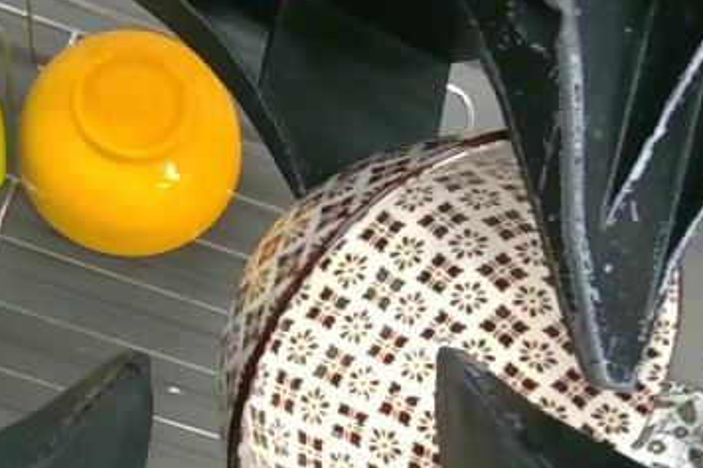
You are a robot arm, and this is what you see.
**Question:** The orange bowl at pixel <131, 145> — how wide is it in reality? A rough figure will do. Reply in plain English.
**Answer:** The orange bowl at pixel <131, 145> measures 100 millimetres across.

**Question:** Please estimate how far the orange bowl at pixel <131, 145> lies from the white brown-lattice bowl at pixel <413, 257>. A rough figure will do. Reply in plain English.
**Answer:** The distance from the orange bowl at pixel <131, 145> to the white brown-lattice bowl at pixel <413, 257> is 212 millimetres.

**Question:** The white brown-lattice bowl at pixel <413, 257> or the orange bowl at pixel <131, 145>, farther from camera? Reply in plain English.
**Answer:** Of the white brown-lattice bowl at pixel <413, 257> and the orange bowl at pixel <131, 145>, the one sitting further away is the orange bowl.

